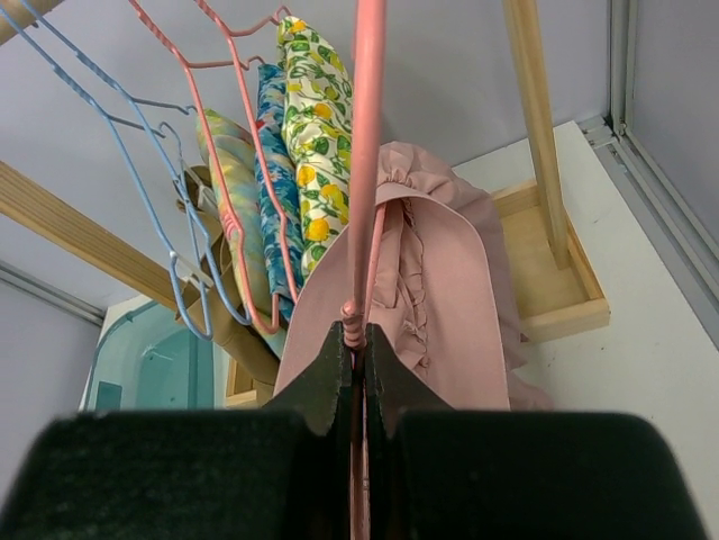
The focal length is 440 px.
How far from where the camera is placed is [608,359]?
0.540 meters

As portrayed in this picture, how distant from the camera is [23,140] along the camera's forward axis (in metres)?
0.675

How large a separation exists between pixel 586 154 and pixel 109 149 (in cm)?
77.3

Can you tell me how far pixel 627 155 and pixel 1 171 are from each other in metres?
0.836

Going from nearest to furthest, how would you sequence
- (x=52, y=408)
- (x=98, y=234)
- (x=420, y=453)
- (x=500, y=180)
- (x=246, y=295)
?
(x=420, y=453)
(x=246, y=295)
(x=98, y=234)
(x=500, y=180)
(x=52, y=408)

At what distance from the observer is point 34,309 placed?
947 millimetres

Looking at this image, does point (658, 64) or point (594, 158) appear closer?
point (658, 64)

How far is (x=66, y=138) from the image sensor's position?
0.681m

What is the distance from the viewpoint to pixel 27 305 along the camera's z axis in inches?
36.87

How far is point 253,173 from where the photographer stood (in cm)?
48.7

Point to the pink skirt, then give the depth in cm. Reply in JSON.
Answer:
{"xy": [438, 293], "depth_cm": 25.0}

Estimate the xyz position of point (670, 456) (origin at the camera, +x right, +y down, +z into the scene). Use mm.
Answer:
(23, 14, 33)

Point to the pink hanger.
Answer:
[366,169]

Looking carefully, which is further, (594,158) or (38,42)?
(594,158)

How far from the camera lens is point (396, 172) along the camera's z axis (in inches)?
10.06

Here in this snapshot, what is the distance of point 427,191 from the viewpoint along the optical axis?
256 mm

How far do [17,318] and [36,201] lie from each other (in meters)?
0.605

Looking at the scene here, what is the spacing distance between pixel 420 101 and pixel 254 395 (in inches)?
20.82

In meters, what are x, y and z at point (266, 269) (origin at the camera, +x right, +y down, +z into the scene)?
(-0.078, -0.004, 0.355)
